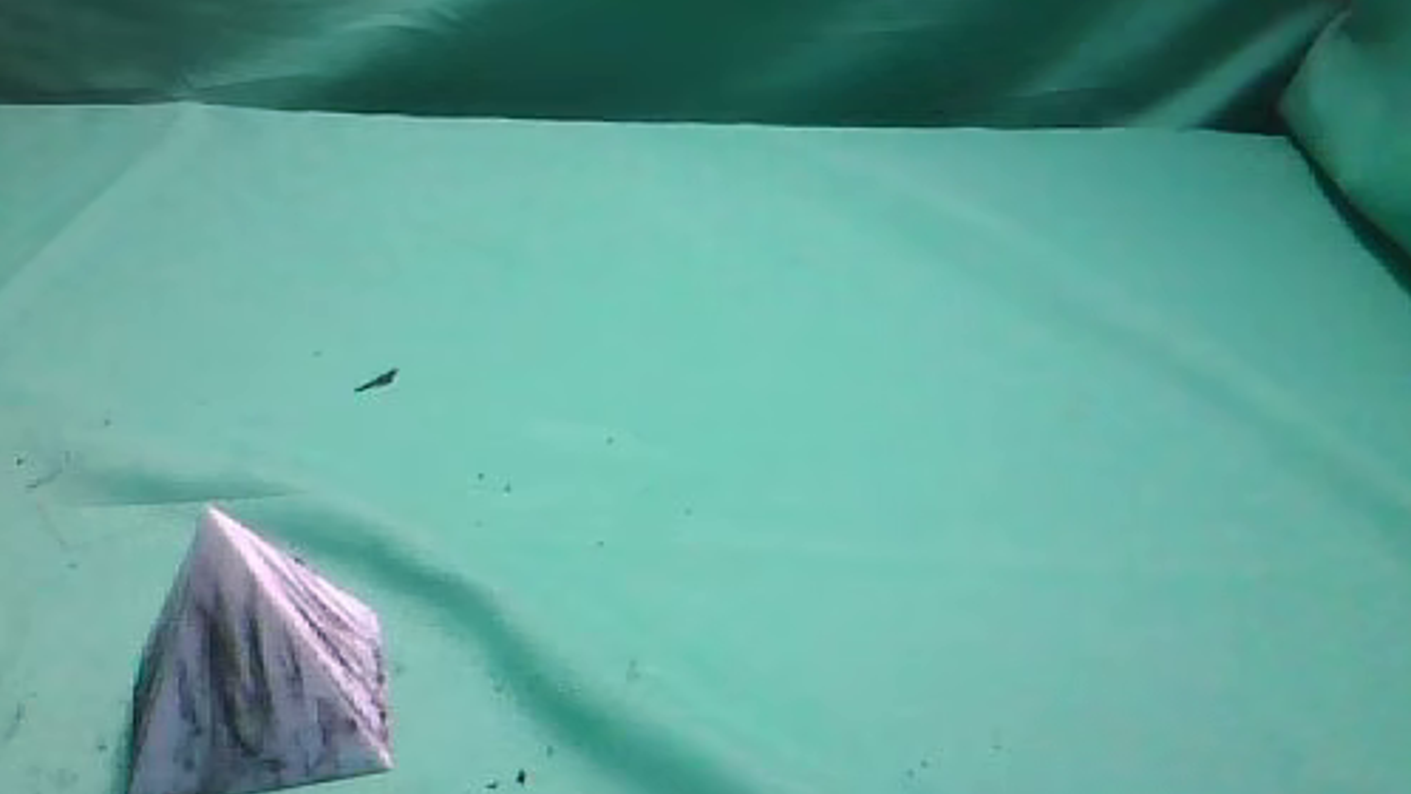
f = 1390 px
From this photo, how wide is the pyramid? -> around 2.3 inches
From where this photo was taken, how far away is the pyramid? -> around 12.7 inches
